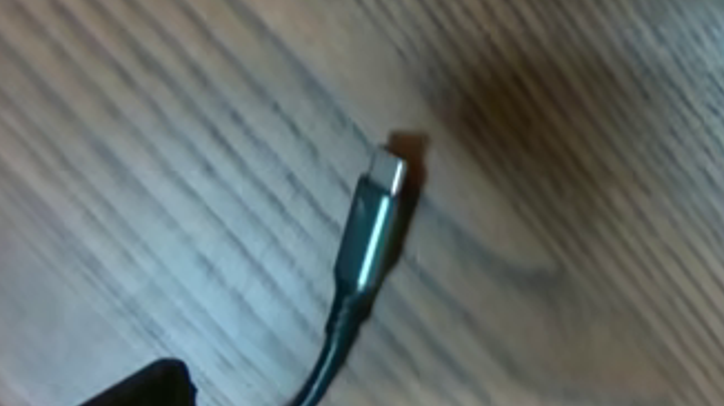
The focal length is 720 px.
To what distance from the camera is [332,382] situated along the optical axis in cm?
16.7

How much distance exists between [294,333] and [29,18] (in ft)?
0.278

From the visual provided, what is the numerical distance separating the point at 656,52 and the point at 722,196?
0.032m

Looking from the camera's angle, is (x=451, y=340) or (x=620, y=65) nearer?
(x=620, y=65)

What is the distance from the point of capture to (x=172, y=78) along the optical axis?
0.503ft

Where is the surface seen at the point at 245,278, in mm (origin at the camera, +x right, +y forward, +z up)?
(-24, 164, -16)

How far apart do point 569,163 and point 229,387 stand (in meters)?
0.092

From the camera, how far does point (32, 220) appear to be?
0.564ft

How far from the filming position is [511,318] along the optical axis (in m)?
0.152

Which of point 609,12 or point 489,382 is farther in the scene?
point 489,382

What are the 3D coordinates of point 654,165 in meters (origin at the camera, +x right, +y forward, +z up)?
(0.057, 0.134, 0.007)

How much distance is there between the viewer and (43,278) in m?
0.176

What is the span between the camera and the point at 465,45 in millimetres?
136

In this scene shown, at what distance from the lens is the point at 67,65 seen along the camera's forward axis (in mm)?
158

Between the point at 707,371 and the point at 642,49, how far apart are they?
0.070m

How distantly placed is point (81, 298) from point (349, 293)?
0.202ft

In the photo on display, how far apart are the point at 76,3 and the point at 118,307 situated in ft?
0.218

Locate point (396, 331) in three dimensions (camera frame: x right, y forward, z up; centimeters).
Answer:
(0.8, 16.0, -2.8)

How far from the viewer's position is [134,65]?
0.506 ft

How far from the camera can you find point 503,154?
141mm
